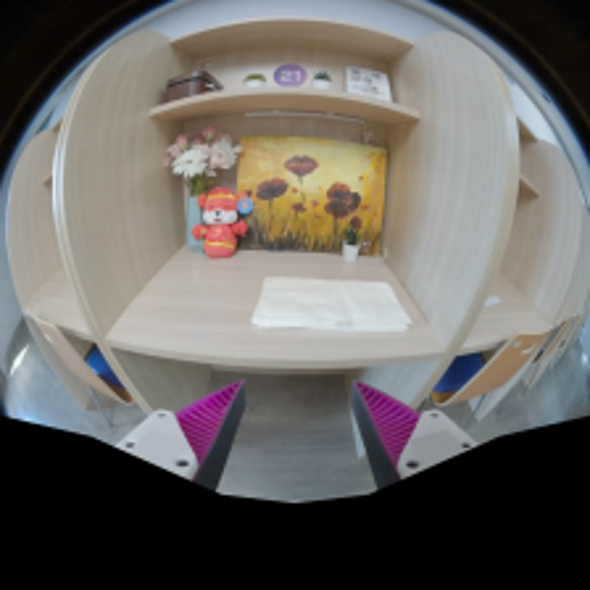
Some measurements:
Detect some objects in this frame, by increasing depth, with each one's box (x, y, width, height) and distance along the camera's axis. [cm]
white folded cloth: [250, 277, 161, 55], 52.2 cm
pink and white flower bouquet: [163, 126, 79, 69], 55.4 cm
blue vase: [187, 195, 16, 58], 65.7 cm
red plush toy: [192, 187, 56, 71], 66.4 cm
poppy flower painting: [237, 137, 150, 118], 68.8 cm
small potted plant: [342, 216, 19, 45], 70.9 cm
blue chair: [432, 353, 53, 50], 71.3 cm

